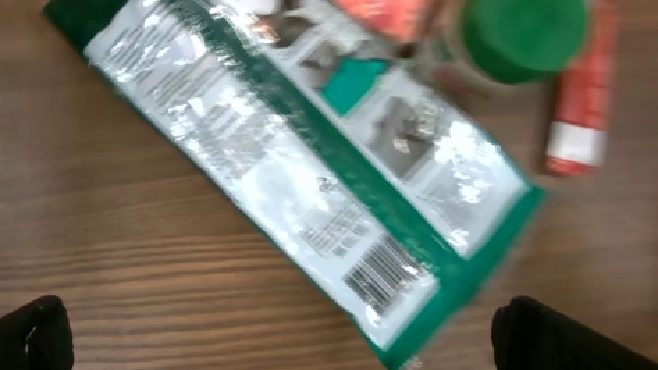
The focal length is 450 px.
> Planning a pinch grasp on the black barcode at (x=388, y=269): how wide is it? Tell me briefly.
That'd be about 0.034 m.
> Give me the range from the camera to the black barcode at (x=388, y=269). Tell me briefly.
That's 0.249 m.
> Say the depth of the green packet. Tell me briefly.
Close to 0.247 m.
